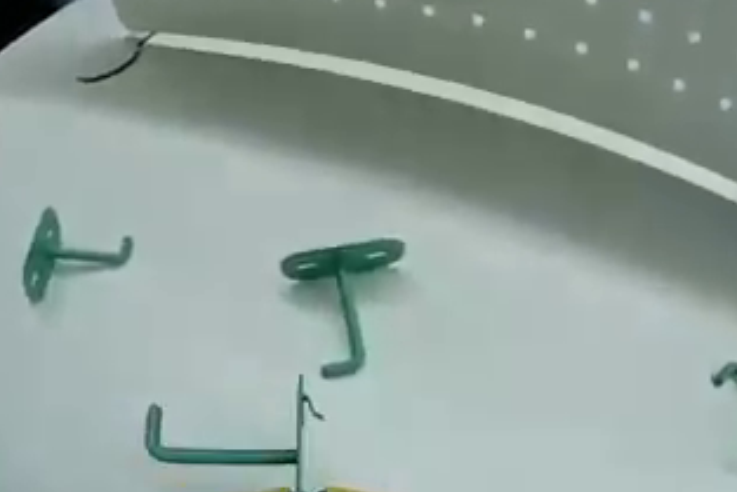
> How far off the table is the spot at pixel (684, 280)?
It's 0.0 cm up.
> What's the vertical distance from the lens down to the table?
It's 15.2 cm up.
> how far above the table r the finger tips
I'd estimate 1.7 cm.
